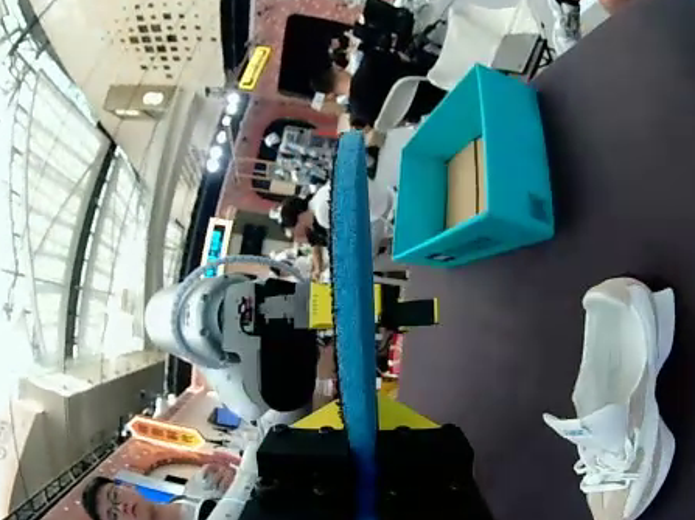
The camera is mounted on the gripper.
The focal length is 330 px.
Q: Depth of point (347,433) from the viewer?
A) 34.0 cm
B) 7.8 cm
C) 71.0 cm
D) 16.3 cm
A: B
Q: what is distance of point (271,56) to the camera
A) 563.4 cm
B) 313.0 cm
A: A
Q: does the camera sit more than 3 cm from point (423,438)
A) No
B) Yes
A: B
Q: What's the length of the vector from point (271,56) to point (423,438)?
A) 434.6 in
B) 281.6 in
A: B
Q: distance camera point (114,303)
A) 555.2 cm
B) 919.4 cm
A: A
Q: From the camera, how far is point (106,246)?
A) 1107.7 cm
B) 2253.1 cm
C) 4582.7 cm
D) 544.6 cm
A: D
